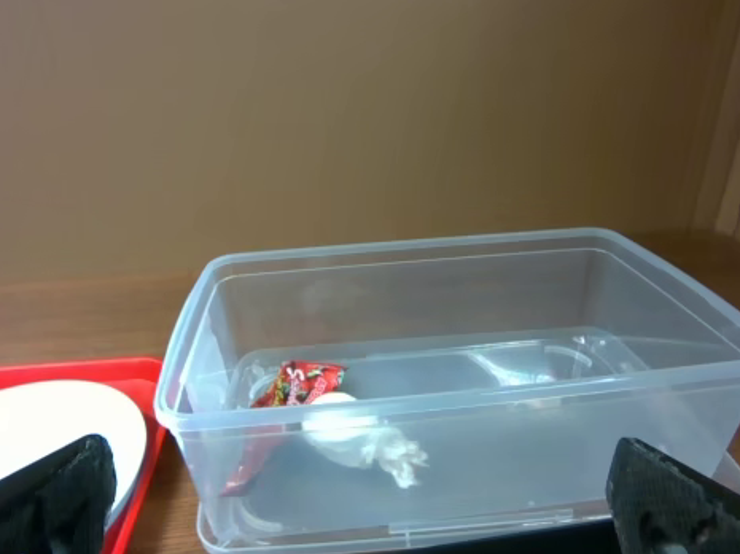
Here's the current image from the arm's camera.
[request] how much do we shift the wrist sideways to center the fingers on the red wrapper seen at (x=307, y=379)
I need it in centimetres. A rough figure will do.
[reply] It comes to 4 centimetres to the left.
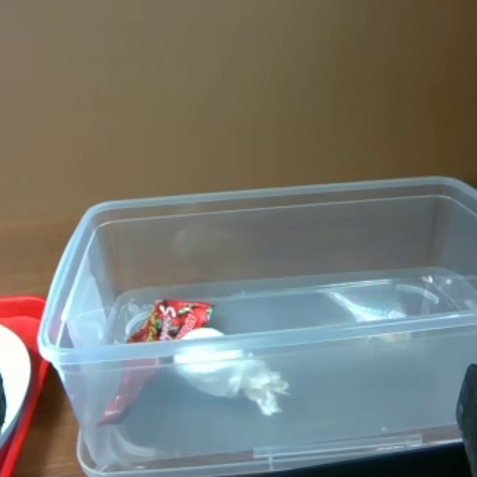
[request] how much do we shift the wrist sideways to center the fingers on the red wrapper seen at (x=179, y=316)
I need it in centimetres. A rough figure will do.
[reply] It comes to 4 centimetres to the left.
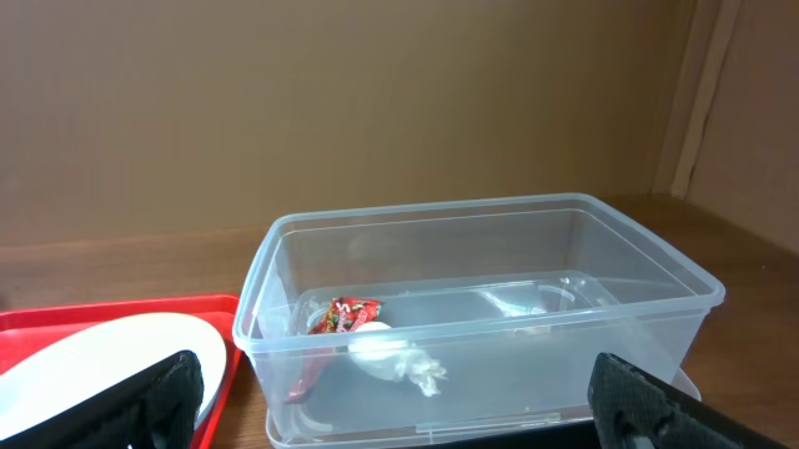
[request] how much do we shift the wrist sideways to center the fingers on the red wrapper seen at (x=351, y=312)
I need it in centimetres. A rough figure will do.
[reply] It comes to 4 centimetres to the left.
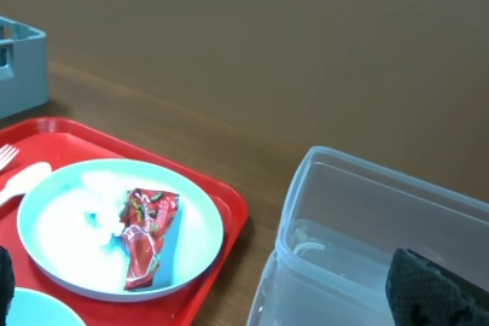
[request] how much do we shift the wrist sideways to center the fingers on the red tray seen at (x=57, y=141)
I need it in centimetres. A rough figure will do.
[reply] It comes to 18 centimetres to the left.
